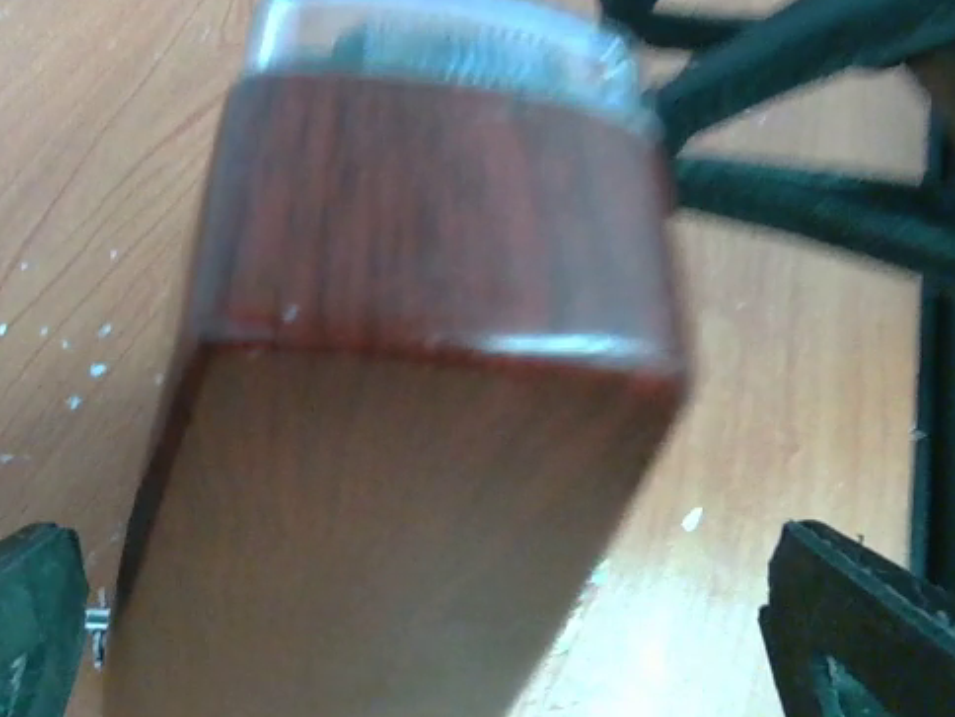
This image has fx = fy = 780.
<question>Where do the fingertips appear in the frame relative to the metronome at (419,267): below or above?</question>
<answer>Below</answer>
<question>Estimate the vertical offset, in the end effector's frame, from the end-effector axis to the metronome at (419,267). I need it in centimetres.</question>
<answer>5.0 centimetres up</answer>
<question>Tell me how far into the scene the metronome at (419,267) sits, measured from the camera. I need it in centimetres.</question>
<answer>About 5.4 centimetres</answer>
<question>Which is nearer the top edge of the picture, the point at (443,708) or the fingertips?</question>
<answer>The fingertips</answer>
